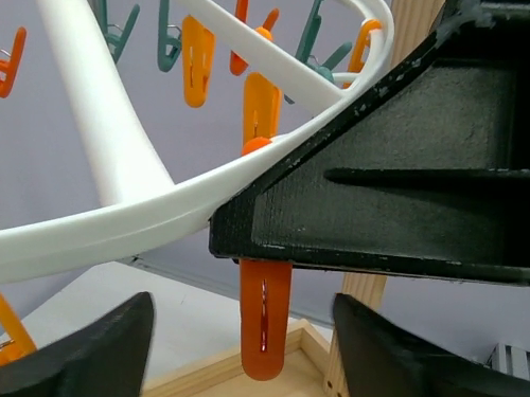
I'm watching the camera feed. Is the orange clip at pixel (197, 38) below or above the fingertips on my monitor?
Above.
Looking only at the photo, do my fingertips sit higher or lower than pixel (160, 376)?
Higher.
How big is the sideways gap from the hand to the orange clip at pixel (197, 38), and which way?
Left: 1.4in.
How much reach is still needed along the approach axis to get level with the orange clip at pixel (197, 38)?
8.1in.
